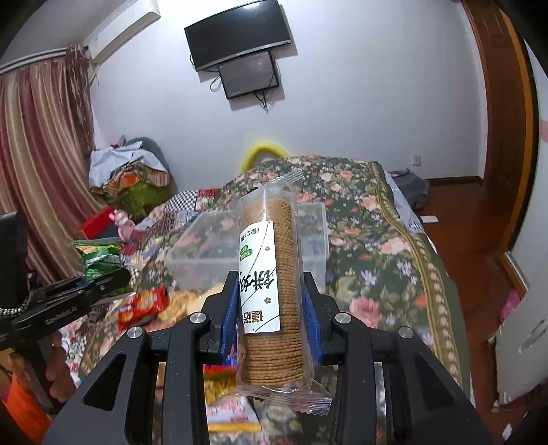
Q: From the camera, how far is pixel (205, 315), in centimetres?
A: 8.1
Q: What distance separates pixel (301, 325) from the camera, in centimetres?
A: 9.5
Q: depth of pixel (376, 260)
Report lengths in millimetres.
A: 298
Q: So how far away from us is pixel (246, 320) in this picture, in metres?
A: 0.093
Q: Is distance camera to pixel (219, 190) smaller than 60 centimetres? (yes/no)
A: no
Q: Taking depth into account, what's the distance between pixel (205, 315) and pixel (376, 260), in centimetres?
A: 29.4
